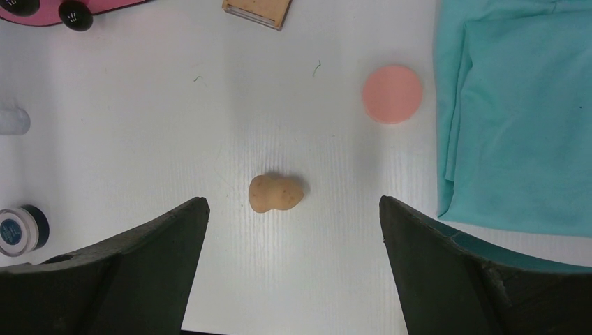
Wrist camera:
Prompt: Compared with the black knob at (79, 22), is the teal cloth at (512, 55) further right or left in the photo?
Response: right

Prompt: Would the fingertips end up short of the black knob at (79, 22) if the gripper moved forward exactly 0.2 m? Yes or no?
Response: Yes

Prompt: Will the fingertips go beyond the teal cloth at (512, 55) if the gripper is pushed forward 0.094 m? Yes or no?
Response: No

